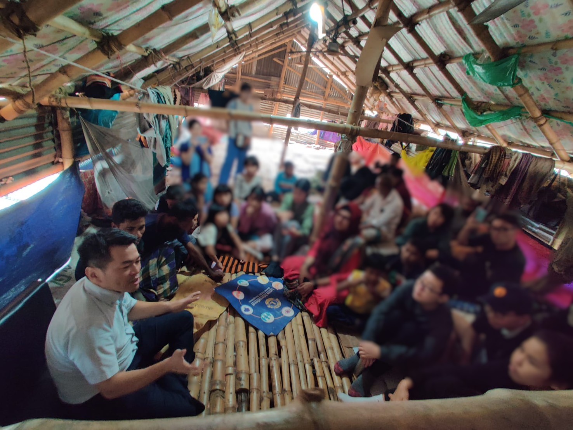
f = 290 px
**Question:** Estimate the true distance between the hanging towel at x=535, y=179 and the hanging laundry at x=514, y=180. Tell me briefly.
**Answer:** Estimated: 0.5 feet.

